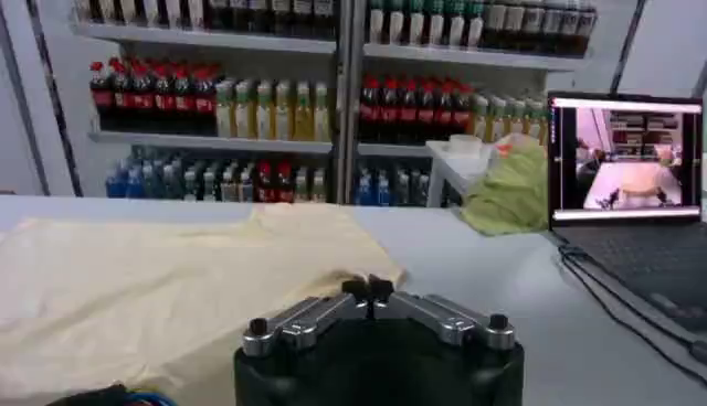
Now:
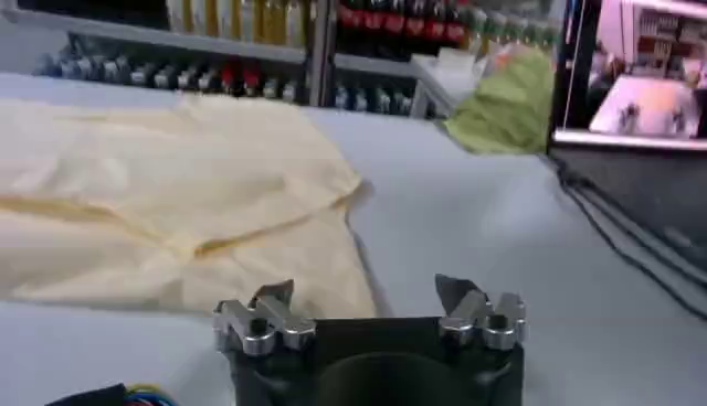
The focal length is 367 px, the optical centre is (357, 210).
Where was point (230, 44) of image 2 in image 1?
[267, 143]
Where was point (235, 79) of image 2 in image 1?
[272, 171]
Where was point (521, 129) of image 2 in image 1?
[526, 210]
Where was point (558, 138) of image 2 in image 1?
[558, 217]
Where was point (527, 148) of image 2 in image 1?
[533, 226]
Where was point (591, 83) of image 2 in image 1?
[578, 171]
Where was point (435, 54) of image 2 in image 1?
[446, 140]
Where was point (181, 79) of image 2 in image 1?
[226, 174]
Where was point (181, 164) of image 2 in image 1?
[264, 267]
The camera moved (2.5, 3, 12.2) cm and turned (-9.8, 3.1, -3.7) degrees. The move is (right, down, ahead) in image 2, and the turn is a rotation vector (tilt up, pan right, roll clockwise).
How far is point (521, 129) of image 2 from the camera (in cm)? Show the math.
Match in image 1: (526, 210)
Lens distortion: small
Corrected for the turn = (526, 210) rotated by (9.8, -3.1, 3.7) degrees = (506, 158)
Shift in y = 158 - 129 = 29 px
Pixels from centre = 158 - 210 = -52 px
Depth = (focal length · move down - pixels from centre · move ahead) / shift = (367 · 3 - (-52) · 12.2) / 29 = (1101 - (-634.4)) / 29 = 1735.4 / 29 = 59.8 cm
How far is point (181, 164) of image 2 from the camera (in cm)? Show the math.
Match in image 1: (264, 267)
Lens distortion: small
Corrected for the turn = (264, 267) rotated by (9.8, -3.1, 3.7) degrees = (242, 197)
Shift in x = 242 - 181 = 61 px
Pixels from centre = 242 - 357 = -115 px
Depth = (focal length · move right - pixels from centre · move ahead) / shift = (367 · 2.5 - (-115) · 12.2) / 61 = (917.5 - (-1403)) / 61 = 2320.5 / 61 = 38.0 cm
